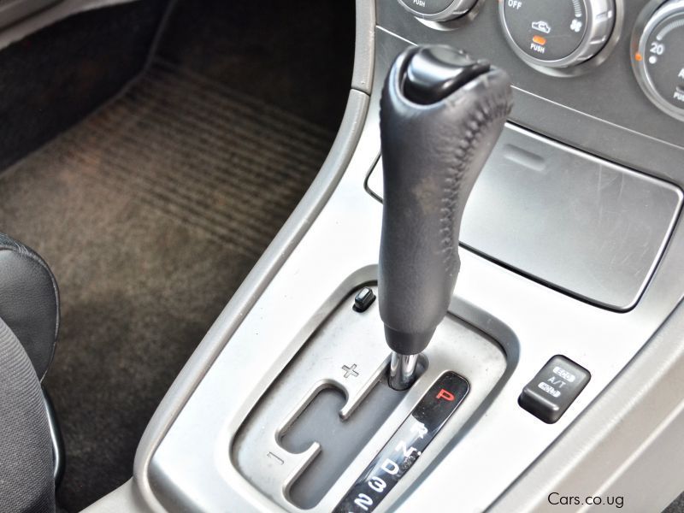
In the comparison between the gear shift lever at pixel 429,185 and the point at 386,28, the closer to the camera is the gear shift lever at pixel 429,185.
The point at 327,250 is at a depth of 80.2 centimetres.
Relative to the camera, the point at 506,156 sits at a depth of 77.1 centimetres.
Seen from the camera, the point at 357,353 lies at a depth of 77.0 centimetres.
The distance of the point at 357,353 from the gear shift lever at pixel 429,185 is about 21.4 centimetres.
